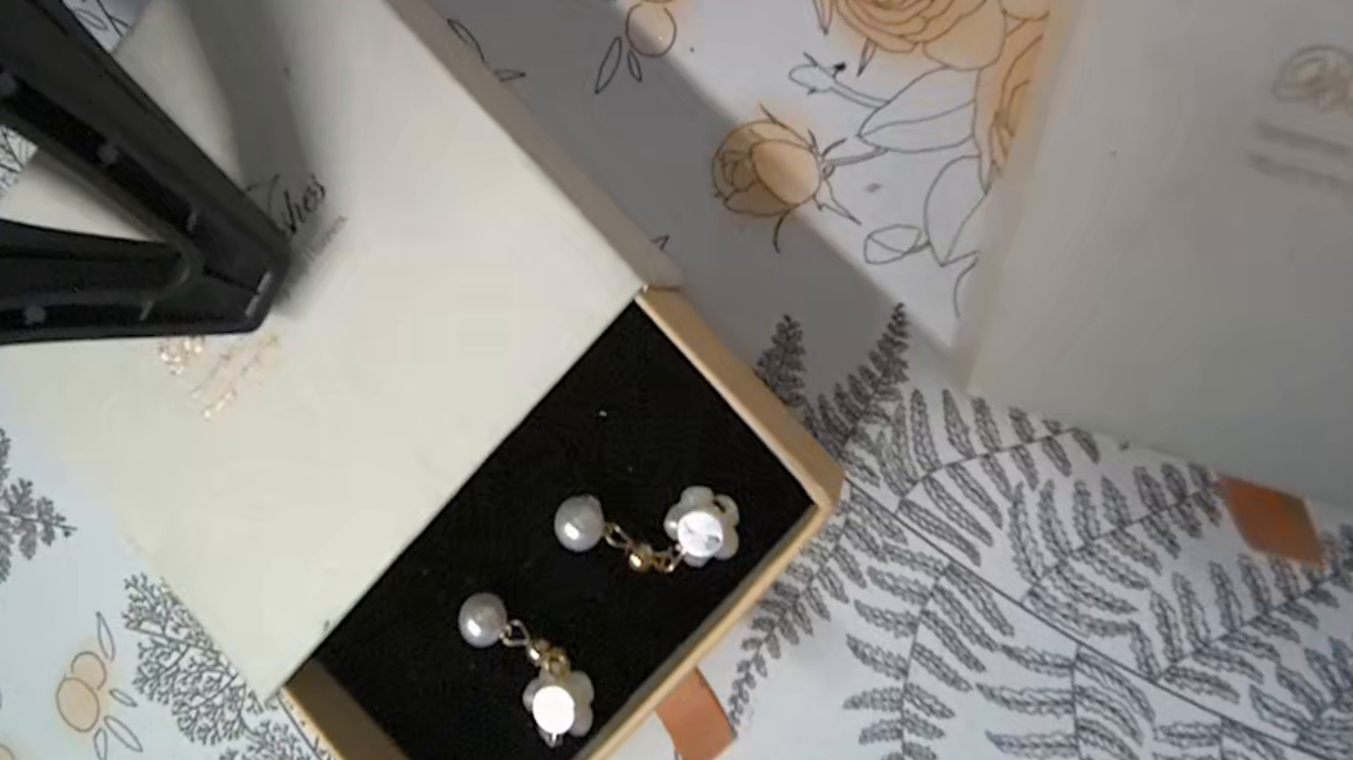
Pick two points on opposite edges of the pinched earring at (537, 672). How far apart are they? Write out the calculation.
Physical size ≈ 2.8 cm
Endpoints: (475, 593), (585, 733)
Size in pixels = √((585 − 475)² + (733 − 593)²) = 178 px
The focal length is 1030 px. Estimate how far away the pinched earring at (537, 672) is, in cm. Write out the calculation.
Depth = focal length × physical size / size in pixels = 1030 × 2.8 / 178 = 16.2 cm
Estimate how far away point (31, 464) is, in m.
0.220
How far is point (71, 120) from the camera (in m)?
0.134
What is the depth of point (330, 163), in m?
0.165
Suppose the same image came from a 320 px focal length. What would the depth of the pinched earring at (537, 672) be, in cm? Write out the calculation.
Depth = focal length × physical size / size in pixels = 320 × 2.8 / 178 = 5.0 cm
